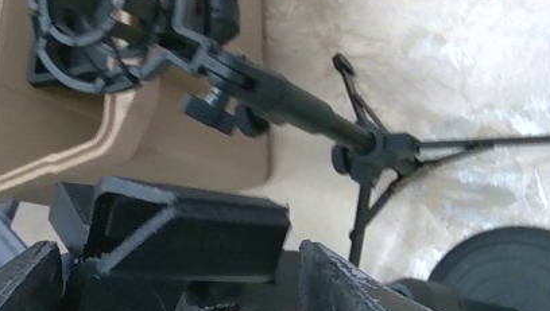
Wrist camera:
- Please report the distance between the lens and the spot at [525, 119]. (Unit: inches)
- 14.8in
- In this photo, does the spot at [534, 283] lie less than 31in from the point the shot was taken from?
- yes
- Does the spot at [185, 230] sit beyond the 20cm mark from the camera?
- no
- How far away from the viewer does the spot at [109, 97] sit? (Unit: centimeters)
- 34.2cm
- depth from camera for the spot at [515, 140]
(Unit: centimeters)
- 37.0cm
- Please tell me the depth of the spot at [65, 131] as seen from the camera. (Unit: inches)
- 21.8in
